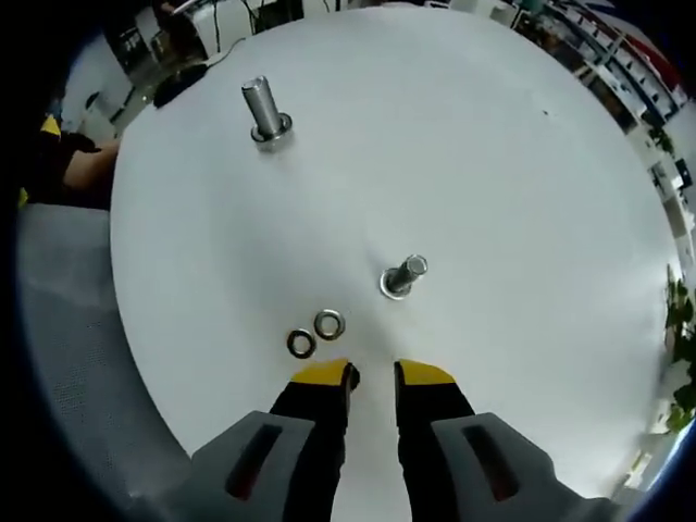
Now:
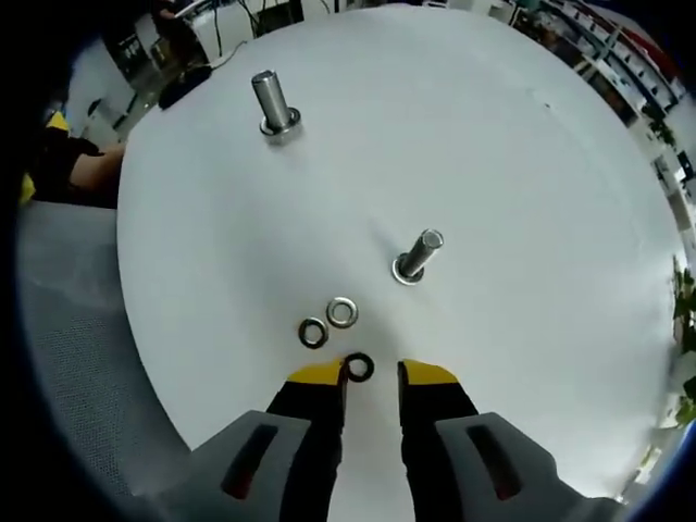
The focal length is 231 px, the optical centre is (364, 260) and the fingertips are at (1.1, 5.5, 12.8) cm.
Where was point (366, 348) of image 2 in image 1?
[354, 357]
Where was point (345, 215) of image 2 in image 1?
[335, 228]
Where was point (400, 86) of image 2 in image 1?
[396, 90]
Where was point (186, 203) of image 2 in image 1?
[179, 208]
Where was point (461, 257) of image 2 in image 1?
[450, 270]
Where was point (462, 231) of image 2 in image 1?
[453, 244]
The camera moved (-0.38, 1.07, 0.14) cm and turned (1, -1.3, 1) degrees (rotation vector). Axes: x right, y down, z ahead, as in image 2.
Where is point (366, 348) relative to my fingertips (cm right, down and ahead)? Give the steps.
In image 1: (354, 357)
Lens distortion: too large to triangulate
Depth ~ 12.9 cm
Right of the camera ~ 0.2 cm
Down from the camera ~ 5.2 cm
Offset = (right, down, depth) - fingertips = (0.2, 5.2, 12.9) - (1.1, 5.5, 12.8) = (-0.9, -0.3, 0.1) cm
Would closing now pinch that exact spot? yes
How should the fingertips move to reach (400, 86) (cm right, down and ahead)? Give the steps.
In image 1: (396, 90)
Lens distortion: too large to triangulate
Depth ~ 18.9 cm
Right of the camera ~ 3.8 cm
Down from the camera ~ -18.3 cm
Offset = (right, down, depth) - fingertips = (3.8, -18.3, 18.9) - (1.1, 5.5, 12.8) = (2.7, -23.8, 6.1) cm
Would closing now pinch that exact spot? no
